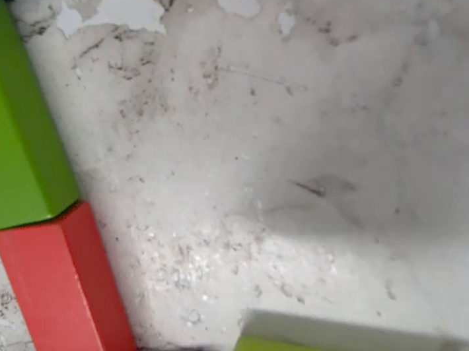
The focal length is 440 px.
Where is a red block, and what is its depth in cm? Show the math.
Position in the image: (53, 254)
Edge pixels: (29, 329), (119, 296)
Span in the image = √((119 − 29)² + (329 − 296)²) = 96 px
Actual span ≈ 3.1 cm
Distance from the camera = focal length × actual span ÷ span in the image = 440 × 3.1 ÷ 96 = 14.2 cm
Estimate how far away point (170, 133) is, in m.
0.12
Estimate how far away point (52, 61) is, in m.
0.13
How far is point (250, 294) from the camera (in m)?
0.13
